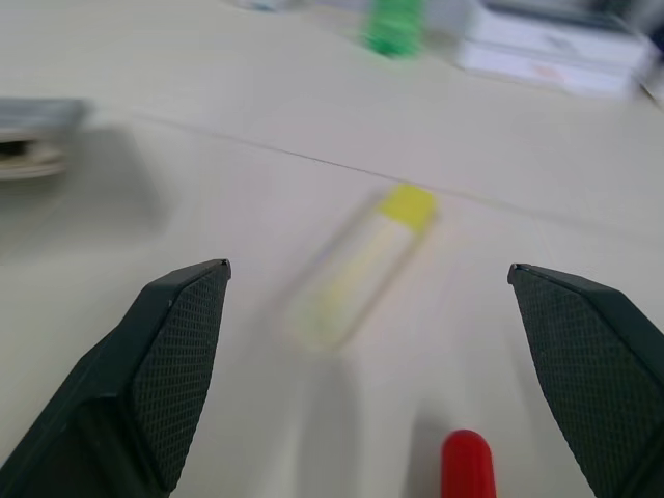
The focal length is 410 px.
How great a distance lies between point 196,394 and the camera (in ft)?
0.250

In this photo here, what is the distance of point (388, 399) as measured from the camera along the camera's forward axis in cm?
16.1

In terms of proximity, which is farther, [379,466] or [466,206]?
[466,206]

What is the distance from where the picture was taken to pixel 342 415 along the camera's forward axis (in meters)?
0.155

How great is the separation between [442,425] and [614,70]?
0.437 meters

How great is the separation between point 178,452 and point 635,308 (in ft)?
0.271

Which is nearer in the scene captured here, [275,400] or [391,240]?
[275,400]

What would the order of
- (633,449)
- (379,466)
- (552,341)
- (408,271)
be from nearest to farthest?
(633,449)
(552,341)
(379,466)
(408,271)

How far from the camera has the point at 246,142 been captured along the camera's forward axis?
29.9 centimetres

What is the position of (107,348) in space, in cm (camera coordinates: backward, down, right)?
(-6.2, 1.5, -3.4)

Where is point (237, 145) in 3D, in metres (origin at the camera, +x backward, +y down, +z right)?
(-0.294, -0.074, -0.064)

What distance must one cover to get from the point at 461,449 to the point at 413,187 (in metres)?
0.172

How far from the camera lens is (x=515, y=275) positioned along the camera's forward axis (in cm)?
10.0

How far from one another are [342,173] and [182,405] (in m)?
0.224

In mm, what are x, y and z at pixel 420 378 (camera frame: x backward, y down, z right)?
(-168, 53, 39)

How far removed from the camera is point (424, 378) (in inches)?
6.60

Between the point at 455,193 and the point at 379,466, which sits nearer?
the point at 379,466

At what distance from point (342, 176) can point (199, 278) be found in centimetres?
20.1

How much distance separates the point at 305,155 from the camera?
29.2 centimetres

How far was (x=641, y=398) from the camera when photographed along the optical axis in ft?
0.195

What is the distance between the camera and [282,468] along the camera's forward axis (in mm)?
138

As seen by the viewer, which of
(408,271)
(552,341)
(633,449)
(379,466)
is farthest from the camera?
(408,271)

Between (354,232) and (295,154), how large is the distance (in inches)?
3.75
